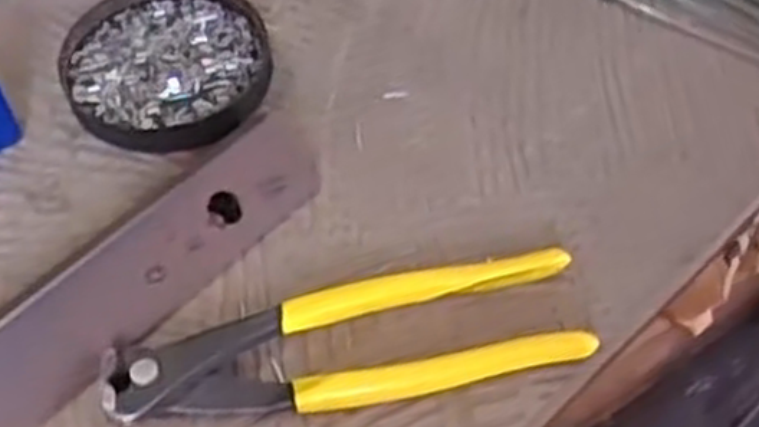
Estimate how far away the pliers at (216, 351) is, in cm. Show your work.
Opposite edges: (101, 361), (567, 268)
Physical span across the view ≈ 16.8 cm
Span in the image = √((567 - 101)² + (361 - 268)²) = 475 px
Focal length ≈ 1070 px
Depth = focal length · physical span / span in the image = 1070 · 16.8 / 475 = 37.8 cm
